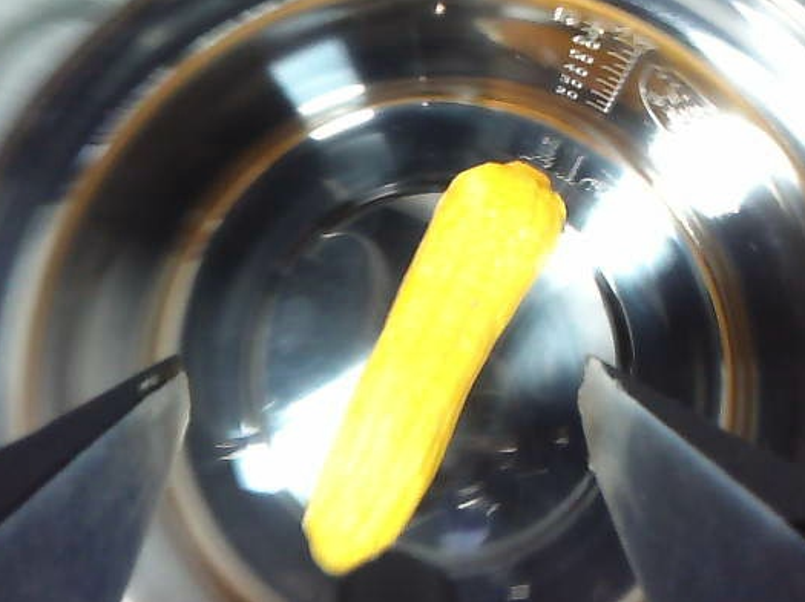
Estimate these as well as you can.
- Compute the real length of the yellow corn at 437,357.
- 0.135 meters
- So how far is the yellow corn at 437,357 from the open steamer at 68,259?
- 0.106 meters
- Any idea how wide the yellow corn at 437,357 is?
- 0.030 meters
